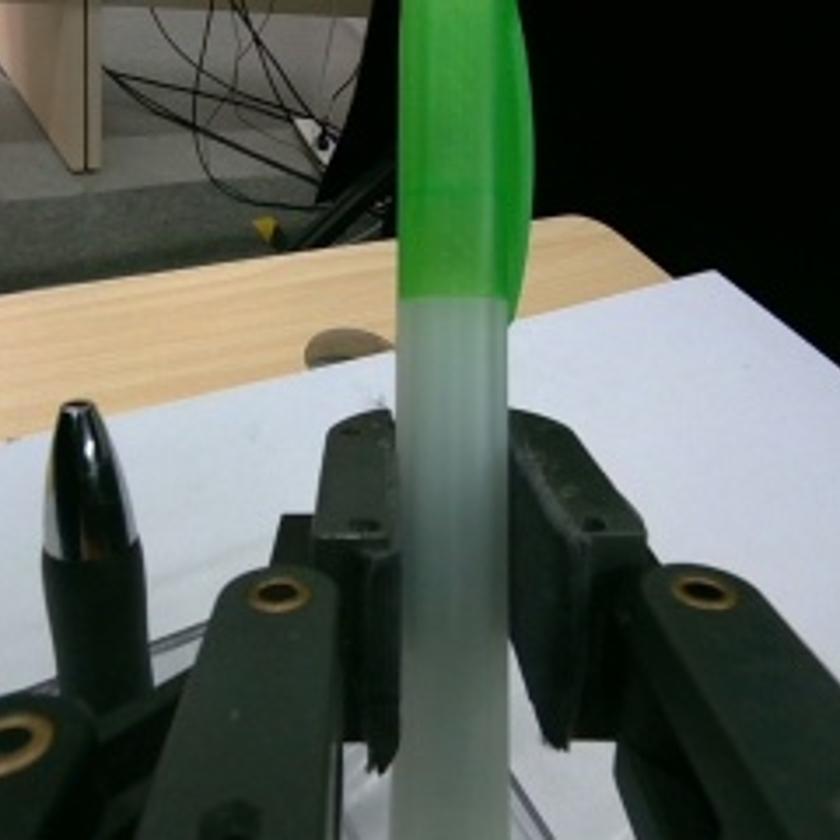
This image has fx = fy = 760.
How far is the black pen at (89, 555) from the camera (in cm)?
7.8
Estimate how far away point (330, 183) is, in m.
1.487
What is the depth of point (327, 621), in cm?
6.6
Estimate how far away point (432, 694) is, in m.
0.087
